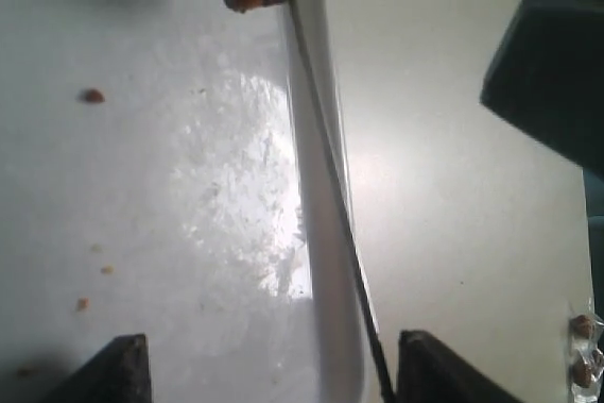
For a straight-on approach to the tray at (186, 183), what lateral and vertical repositioning does the gripper need first? Measure in cm.
2.5 cm to the left, 3.3 cm up
Moving forward 5.8 cm along where it's aimed, does the hand stay short of the tray? (yes/no)
No
